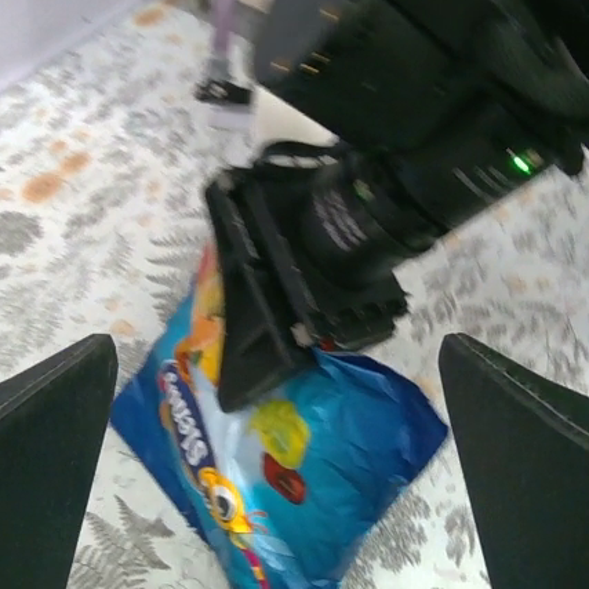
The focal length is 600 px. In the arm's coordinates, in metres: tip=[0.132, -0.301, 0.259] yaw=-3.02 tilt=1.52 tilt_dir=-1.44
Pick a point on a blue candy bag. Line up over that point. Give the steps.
Blue candy bag: pixel (280, 475)
Spot straight below the gripper: (326, 491)
Gap right in the picture ≈ -0.022 m
Gap up in the picture ≈ 0.012 m
Picture right, in the arm's axes = (cos(yaw), sin(yaw)) = (cos(-3.02), sin(-3.02)) = (-0.993, -0.121)
Picture up, in the arm's axes = (-sin(yaw), cos(yaw)) = (0.121, -0.993)
Move = gap right * picture right + gap up * picture up = -0.022 * (-0.993, -0.121) + 0.012 * (0.121, -0.993) = (0.023, -0.009) m
Target = tip + move = (0.132, -0.301) + (0.023, -0.009) = (0.155, -0.310) m
Distance to move = sqrt(0.023^2 + (-0.009)^2) = 0.025 m
Lined up already (within 0.02 m)? 0.025 >= 0.02, so no
